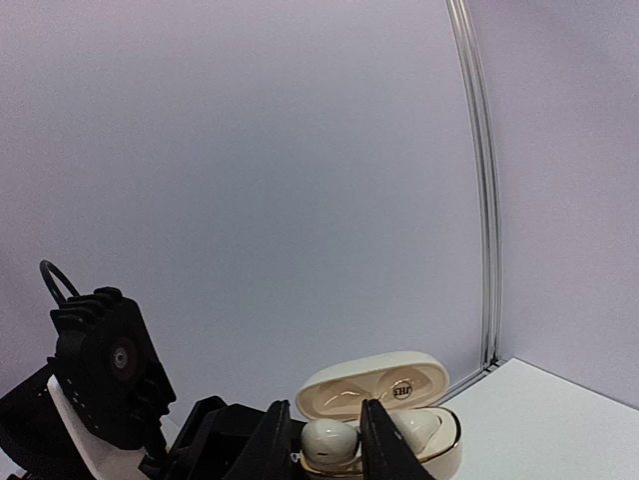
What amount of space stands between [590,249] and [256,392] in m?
0.59

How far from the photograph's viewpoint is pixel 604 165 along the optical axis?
0.40m

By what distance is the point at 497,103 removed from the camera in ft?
1.85

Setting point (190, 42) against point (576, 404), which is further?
point (576, 404)

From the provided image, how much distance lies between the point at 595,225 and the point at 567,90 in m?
0.23

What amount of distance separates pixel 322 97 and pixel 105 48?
1.049ft

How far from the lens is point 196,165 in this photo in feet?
1.35

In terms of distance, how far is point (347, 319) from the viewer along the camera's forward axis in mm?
532

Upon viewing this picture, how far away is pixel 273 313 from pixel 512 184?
0.50 meters

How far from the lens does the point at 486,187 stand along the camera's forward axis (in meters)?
0.62

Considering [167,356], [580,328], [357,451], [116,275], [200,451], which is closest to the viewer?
[357,451]

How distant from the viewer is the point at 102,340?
0.289 feet

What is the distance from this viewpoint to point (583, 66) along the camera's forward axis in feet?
1.25

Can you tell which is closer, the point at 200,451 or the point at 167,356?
the point at 200,451

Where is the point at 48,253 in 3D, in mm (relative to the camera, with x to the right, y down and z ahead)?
(-348, 19, 339)

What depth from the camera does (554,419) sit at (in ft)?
1.41

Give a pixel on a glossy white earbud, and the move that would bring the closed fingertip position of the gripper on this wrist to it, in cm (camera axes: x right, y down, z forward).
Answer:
[328, 443], offset (0.1, 0.6, -0.7)

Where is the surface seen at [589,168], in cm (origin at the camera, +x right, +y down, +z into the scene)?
(43.4, -11.4, 42.4)
